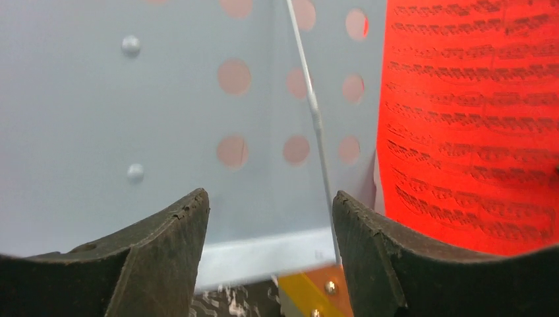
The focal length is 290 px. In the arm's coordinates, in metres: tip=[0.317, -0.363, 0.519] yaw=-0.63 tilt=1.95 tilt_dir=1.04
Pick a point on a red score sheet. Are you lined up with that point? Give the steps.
Red score sheet: at (469, 140)
Spot straight below the gripper: (249, 265)
Offset right in the picture ≈ 0.189 m
Offset up in the picture ≈ 0.125 m
Picture right, in the arm's axes = (cos(yaw), sin(yaw)) = (cos(-0.63), sin(-0.63)) = (0.808, -0.589)
Picture up, in the arm's axes = (-sin(yaw), cos(yaw)) = (0.589, 0.808)
Move = offset right × picture right + offset up × picture up = 0.189 × (0.808, -0.589) + 0.125 × (0.589, 0.808) = (0.226, -0.010) m
New position = tip + move = (0.317, -0.363) + (0.226, -0.010) = (0.543, -0.373) m
Distance to move = √(0.226² + (-0.010)²) = 0.226 m
Lined up (within 0.02 m)? 0.226 ≥ 0.02, so no
